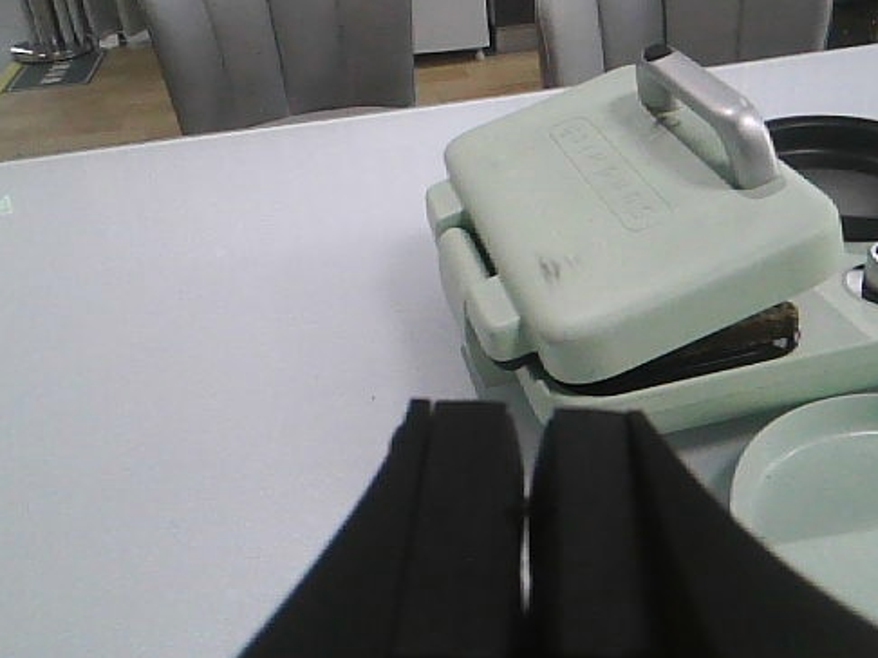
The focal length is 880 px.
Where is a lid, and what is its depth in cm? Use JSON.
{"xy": [640, 223], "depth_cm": 46.4}
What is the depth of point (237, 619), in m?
0.403
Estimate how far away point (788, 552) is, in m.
0.415
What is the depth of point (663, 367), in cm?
45.0
